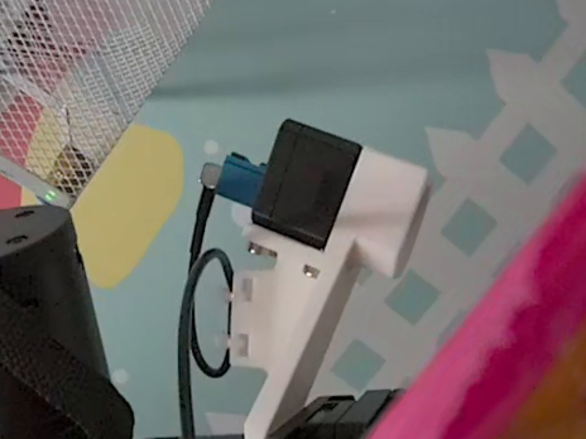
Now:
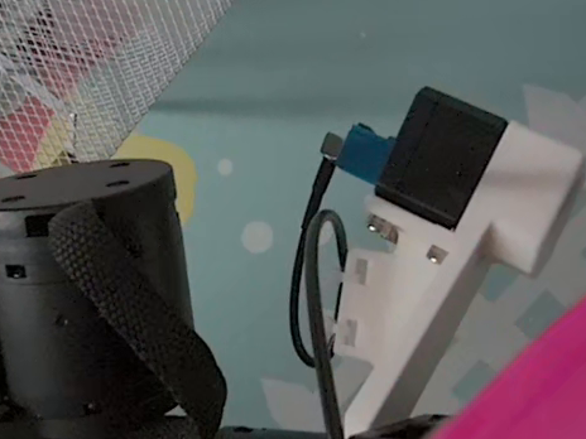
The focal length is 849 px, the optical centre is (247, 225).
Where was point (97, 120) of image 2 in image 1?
[90, 113]
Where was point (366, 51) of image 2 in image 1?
[341, 27]
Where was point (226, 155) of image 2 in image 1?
[212, 137]
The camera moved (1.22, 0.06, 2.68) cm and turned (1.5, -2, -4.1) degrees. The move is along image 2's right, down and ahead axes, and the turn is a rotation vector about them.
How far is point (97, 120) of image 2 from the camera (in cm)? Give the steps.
Same point in image 1: (90, 113)
Lens distortion: small, but non-square pixels can throw off triangulation
Estimated depth ≈ 35.4 cm
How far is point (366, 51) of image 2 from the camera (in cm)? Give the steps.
Same point in image 1: (341, 27)
Lens distortion: small, but non-square pixels can throw off triangulation
Estimated depth ≈ 50.2 cm
